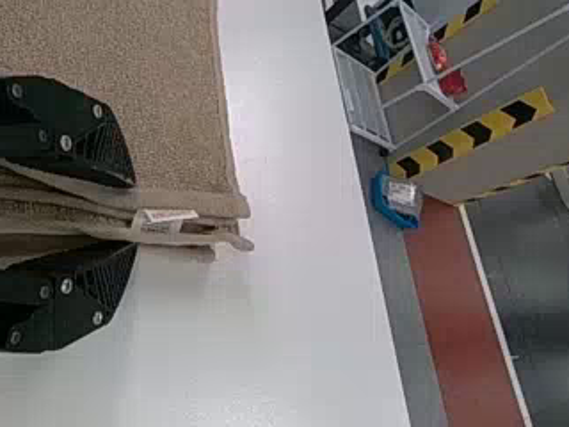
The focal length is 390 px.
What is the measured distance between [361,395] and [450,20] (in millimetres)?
2325

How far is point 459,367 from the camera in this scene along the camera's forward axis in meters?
2.078

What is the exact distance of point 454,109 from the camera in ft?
6.303

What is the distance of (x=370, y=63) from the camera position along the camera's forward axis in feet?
8.208

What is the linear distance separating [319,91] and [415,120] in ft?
6.216

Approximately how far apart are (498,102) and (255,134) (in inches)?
74.35

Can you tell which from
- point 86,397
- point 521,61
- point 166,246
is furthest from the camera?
point 521,61

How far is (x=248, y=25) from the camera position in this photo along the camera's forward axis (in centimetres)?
36.0

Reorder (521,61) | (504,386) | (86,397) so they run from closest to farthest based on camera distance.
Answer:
(86,397) → (521,61) → (504,386)

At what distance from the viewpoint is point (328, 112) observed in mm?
394

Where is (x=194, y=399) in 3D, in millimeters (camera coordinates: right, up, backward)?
(-48, -99, -203)

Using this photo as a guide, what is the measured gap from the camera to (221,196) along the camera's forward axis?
234mm

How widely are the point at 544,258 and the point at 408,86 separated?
106.71 inches

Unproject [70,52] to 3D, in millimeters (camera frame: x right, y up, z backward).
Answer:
(-122, 92, -213)

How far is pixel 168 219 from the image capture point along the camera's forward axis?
0.208 meters

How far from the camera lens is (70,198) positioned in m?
0.182

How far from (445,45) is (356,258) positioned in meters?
2.164

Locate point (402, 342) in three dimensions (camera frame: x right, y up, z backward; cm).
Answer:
(54.7, -60.0, -182.0)

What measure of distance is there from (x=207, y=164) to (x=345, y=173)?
0.552ft

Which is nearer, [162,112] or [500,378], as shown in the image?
[162,112]

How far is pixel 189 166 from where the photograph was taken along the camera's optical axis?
237 millimetres

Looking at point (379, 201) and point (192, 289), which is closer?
point (192, 289)
